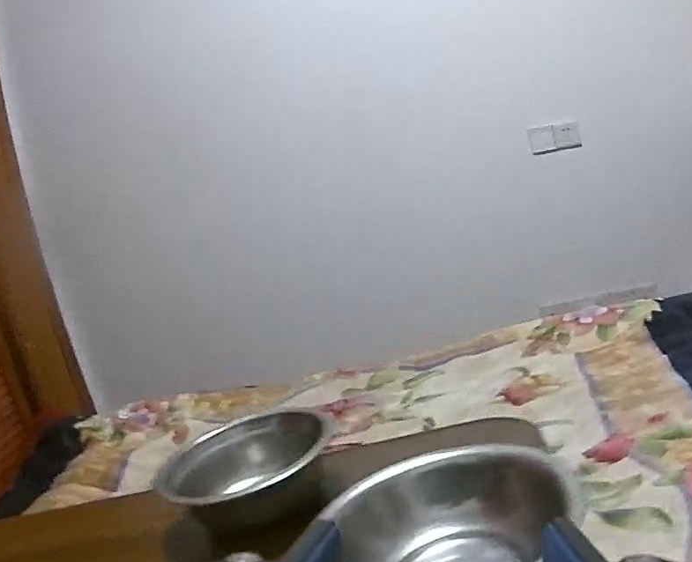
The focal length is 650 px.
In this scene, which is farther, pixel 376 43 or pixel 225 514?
pixel 376 43

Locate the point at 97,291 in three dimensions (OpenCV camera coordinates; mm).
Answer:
(-942, 12, 2360)

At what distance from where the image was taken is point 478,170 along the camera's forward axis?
206.5 cm

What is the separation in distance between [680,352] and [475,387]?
1.302 feet

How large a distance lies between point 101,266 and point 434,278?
1.219 m

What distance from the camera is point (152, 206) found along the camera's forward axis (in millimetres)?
2258

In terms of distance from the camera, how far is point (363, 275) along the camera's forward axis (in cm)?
218.2

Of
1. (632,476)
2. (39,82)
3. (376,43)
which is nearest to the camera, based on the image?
(632,476)

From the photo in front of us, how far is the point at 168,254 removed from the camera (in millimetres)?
2280

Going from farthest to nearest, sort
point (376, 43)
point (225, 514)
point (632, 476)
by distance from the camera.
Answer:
point (376, 43)
point (632, 476)
point (225, 514)

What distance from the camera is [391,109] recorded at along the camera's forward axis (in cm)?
207.3

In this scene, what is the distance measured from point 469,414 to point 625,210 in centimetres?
122.7

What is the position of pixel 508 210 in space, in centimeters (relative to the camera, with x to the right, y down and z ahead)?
(51.6, -23.6, 207.0)

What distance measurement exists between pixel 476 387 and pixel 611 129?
1.181 m

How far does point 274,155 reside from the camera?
215.5cm

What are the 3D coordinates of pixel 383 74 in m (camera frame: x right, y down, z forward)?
(0.106, -0.673, 2.057)

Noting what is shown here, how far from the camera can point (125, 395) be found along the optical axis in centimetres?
242.2

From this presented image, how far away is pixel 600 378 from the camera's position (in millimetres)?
1084

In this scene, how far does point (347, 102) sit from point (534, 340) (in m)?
1.105

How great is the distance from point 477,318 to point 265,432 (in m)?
1.758

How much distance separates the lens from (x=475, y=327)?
215.3 cm

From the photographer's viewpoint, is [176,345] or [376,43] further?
[176,345]
